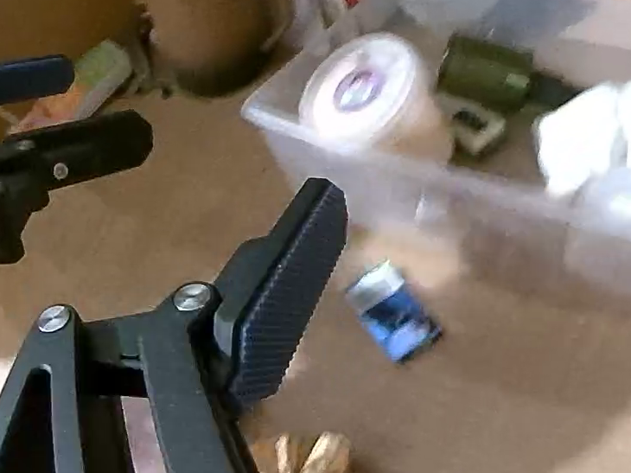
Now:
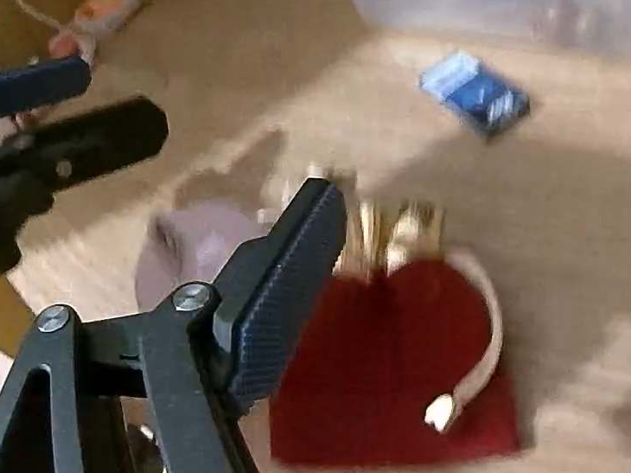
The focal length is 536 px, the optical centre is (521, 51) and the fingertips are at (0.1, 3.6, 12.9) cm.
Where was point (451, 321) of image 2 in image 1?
out of view
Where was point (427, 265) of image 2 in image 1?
out of view
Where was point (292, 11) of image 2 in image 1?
[233, 168]
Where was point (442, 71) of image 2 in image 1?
[365, 282]
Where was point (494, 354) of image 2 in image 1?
out of view
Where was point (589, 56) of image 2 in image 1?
[511, 286]
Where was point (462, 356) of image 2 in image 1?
out of view
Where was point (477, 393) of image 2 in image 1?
out of view
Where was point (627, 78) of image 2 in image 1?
[547, 312]
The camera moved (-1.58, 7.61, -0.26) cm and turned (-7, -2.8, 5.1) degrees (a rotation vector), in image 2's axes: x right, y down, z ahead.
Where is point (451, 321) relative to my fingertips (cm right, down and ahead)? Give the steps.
In image 1: out of view, so can't triangulate
Depth by eye: about 14.5 cm
Right of the camera: about -2.1 cm
Down from the camera: about 8.1 cm
Offset = (right, down, depth) - fingertips = (-2.1, 8.1, 14.5) - (0.1, 3.6, 12.9) = (-2.2, 4.5, 1.6) cm
Between the fingers? no
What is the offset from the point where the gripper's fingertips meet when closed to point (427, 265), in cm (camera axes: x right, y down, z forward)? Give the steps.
In image 1: out of view, so can't triangulate
Depth by eye: about 15.4 cm
Right of the camera: about -2.9 cm
Down from the camera: about 6.6 cm
Offset = (right, down, depth) - fingertips = (-2.9, 6.6, 15.4) - (0.1, 3.6, 12.9) = (-3.0, 3.0, 2.5) cm
Between the fingers? no
